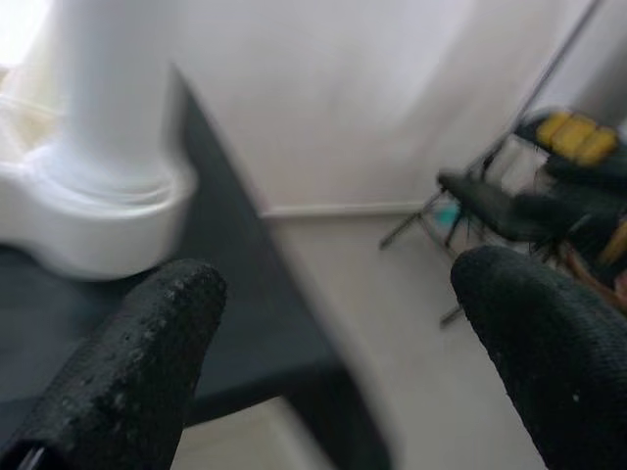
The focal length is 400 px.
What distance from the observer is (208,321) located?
88 mm

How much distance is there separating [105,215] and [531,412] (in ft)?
0.657

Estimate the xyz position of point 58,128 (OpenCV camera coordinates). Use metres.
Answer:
(-0.131, -0.053, 0.200)

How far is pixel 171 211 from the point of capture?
0.233 meters

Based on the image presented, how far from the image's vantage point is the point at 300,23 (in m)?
0.850

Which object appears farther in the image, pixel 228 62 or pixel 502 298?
pixel 228 62

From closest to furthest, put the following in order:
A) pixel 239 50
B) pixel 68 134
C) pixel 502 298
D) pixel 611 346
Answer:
pixel 611 346 → pixel 502 298 → pixel 68 134 → pixel 239 50

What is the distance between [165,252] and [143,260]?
0.014 metres

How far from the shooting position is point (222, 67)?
844 millimetres

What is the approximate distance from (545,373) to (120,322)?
73 mm

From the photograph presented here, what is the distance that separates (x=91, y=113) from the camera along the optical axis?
0.195 meters

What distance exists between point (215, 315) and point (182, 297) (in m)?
0.016

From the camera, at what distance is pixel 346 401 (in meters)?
0.220

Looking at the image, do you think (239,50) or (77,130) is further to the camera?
(239,50)

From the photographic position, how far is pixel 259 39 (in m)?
0.837

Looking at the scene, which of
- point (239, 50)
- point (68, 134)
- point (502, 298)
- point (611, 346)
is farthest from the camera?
point (239, 50)

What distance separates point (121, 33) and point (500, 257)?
0.186 metres

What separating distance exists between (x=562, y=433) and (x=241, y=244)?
200 mm

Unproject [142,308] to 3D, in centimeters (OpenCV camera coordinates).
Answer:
(-3.1, 1.3, 7.1)

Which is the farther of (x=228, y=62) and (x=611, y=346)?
(x=228, y=62)

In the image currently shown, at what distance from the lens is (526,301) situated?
77 millimetres

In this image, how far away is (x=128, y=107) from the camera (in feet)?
0.660

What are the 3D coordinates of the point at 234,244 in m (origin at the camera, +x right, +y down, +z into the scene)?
(-0.050, 0.006, 0.240)
